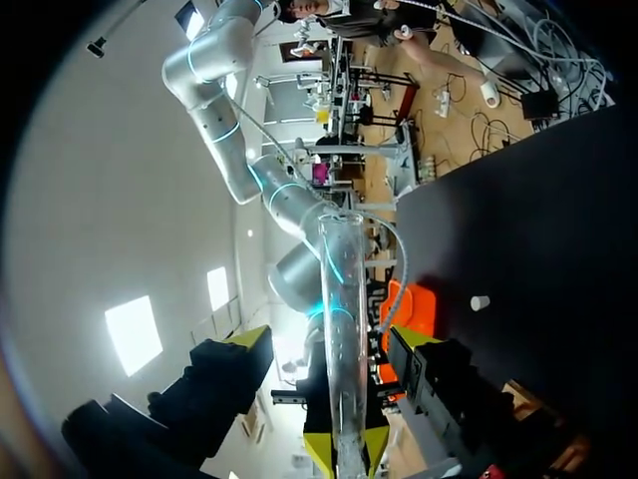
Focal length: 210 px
Q1. Where along the depth axis is pixel (350, 193), counting from the camera? In m, please.
A1. Approximately 4.5 m.

Q2. Compute the norm of the vector from pixel (347, 89) to pixel (350, 193). In m, please.
A2. Best guess: 3.1 m.

Q3. Distance, pixel (463, 250) to pixel (421, 154)? In m, please.
A3. approx 1.9 m

Q4. distance from camera to pixel (286, 337)? In m, please.
A4. Around 5.3 m.

Q5. How far does pixel (347, 89) lie from the point of view of this shot? In m, please.
A5. Pixel (347, 89) sits about 1.5 m away.

Q6. what is distance of pixel (463, 250) to the camera
In m, please.
A6. Looks like 0.3 m.

Q7. Could you check if pixel (161, 186) is closer to the camera than 3 m? Write 1 for yes and 0 for no.
A7. 1

Q8. Find the real distance, not the image one, between pixel (286, 337) and pixel (309, 267). In m, please.
A8. They're about 5.7 m apart.

